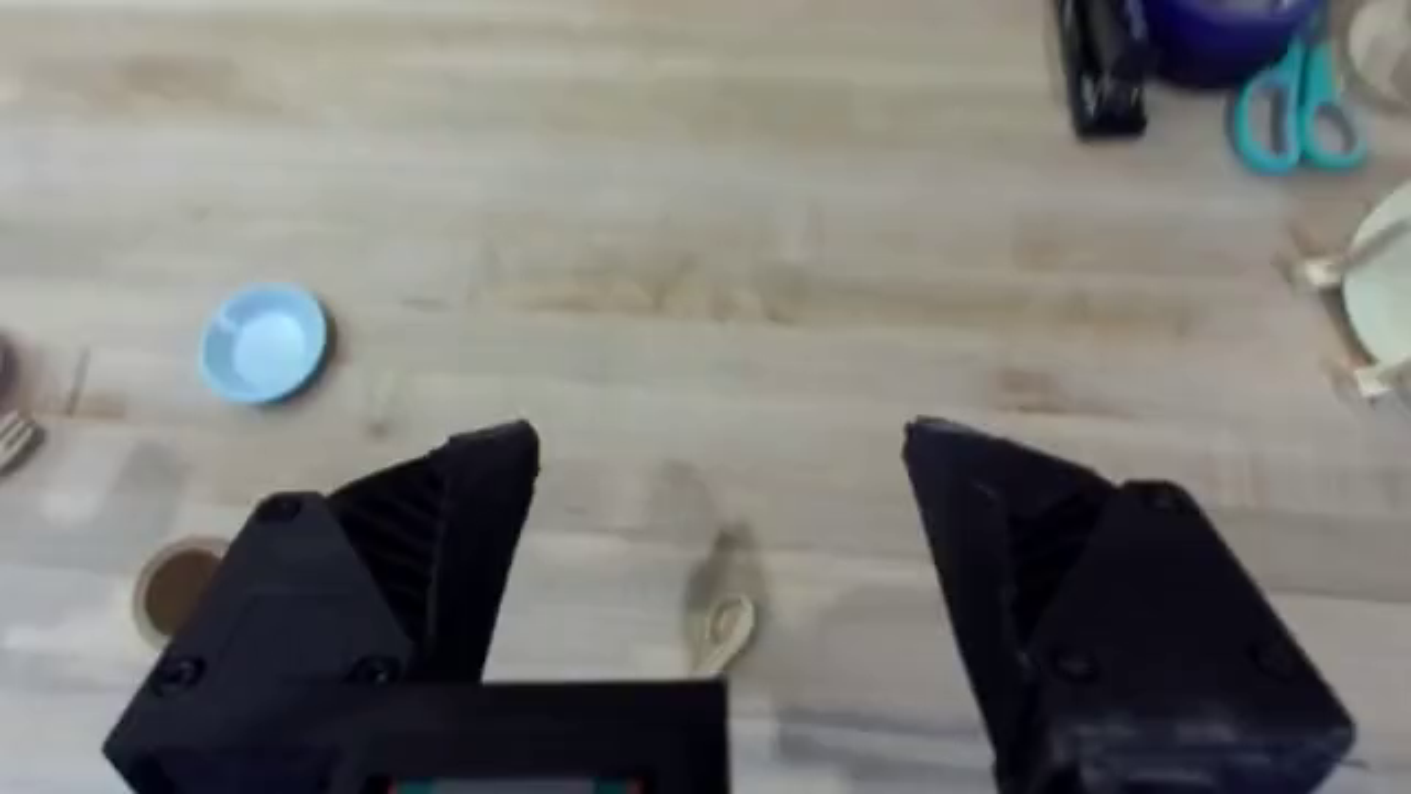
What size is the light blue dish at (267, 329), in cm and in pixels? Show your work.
True size ≈ 8.1 cm
Opposite edges: (201, 344), (327, 344)
Apparent size = 327 - 201 = 126 px
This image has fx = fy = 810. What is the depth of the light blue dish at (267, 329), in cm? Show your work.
Depth = focal length * true size / apparent size = 810 * 8.1 / 126 = 52.1 cm
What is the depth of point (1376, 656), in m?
0.418
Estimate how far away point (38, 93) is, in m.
0.576
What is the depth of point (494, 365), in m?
0.493
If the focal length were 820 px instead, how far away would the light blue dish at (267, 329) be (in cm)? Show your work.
Depth = focal length * true size / apparent size = 820 * 8.1 / 126 = 52.7 cm
